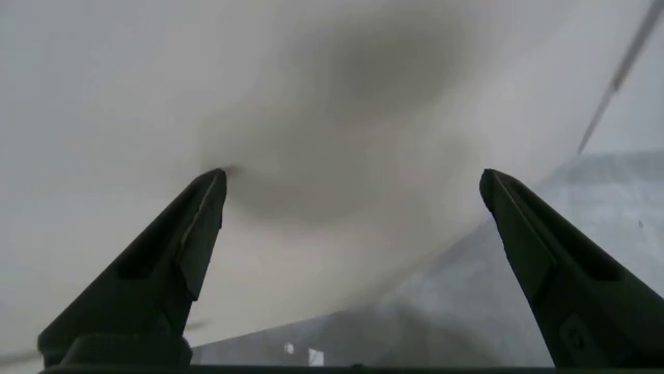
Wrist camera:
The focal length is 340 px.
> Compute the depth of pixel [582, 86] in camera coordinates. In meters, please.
0.286 m
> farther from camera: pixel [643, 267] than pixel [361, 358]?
no
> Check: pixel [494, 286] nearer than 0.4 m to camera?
no
